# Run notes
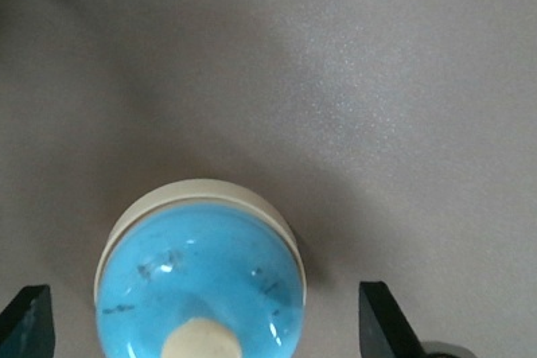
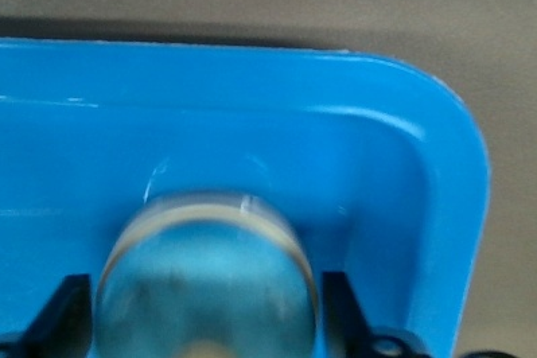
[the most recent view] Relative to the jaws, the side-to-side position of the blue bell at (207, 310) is 0.3 cm right.
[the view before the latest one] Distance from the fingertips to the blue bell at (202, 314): 3.9 cm.
